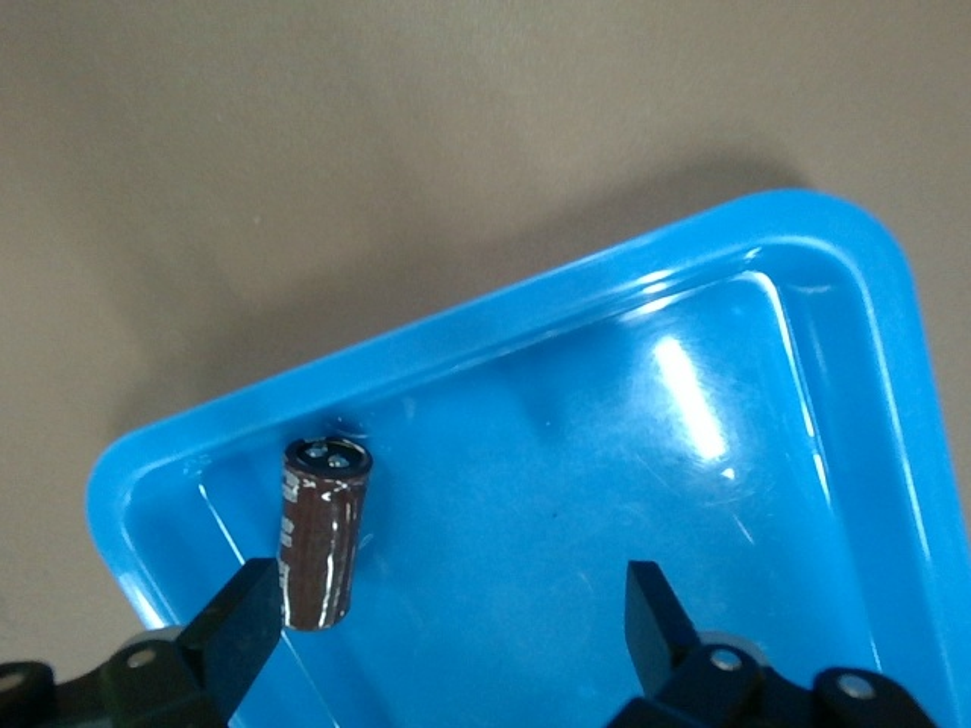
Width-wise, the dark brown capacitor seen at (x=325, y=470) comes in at 24 millimeters.
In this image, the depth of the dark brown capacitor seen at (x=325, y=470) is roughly 188 millimeters.
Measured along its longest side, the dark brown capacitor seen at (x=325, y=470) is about 65 millimeters.
